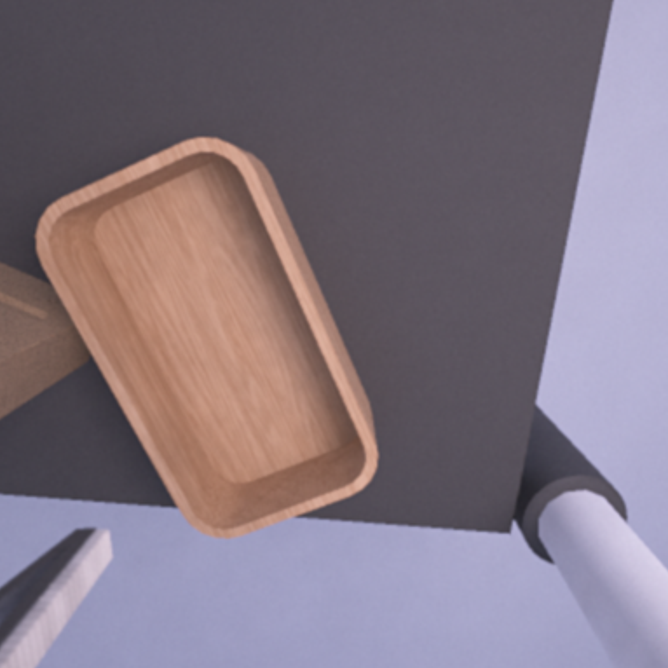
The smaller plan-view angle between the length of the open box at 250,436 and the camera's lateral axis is 67 deg.
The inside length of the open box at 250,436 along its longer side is 24.9cm.
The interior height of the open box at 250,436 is 6.6cm.
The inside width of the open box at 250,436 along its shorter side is 13.7cm.
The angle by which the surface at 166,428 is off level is 90 deg.
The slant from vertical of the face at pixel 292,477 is 0 deg.
